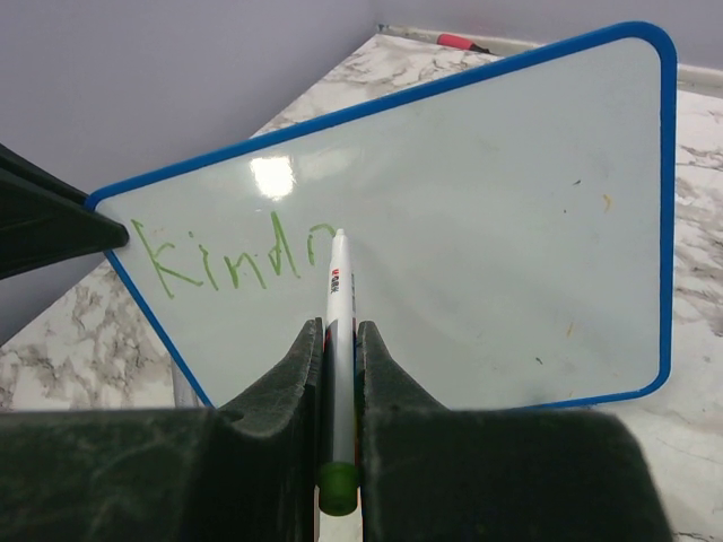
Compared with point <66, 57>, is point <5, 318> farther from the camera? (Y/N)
Y.

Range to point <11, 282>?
About 21.9in.

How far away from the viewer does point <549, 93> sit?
About 7.7in.

